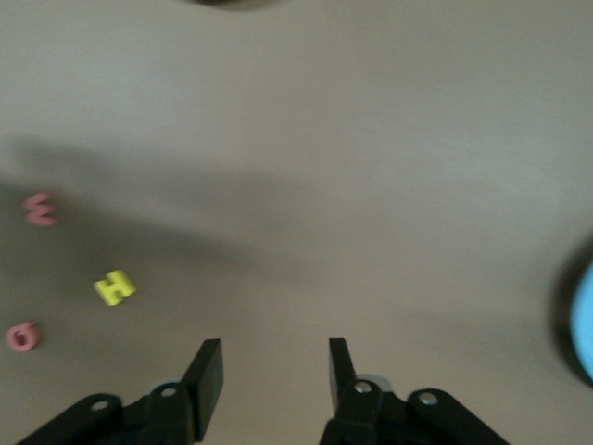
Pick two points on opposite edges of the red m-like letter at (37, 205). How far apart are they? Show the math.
Actual span: about 3.4 cm
Edge pixels: (35, 194), (43, 225)
Apparent span = sqrt((43 - 35)^2 + (225 - 194)^2) = 32 px
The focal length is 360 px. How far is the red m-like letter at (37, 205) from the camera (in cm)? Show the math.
Depth = focal length * actual span / apparent span = 360 * 3.4 / 32 = 38.2 cm
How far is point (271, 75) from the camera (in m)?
0.347
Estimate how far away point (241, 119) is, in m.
0.356
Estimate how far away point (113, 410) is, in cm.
10.4
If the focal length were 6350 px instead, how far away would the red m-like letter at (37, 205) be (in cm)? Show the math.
Depth = focal length * actual span / apparent span = 6350 * 3.4 / 32 = 674.7 cm
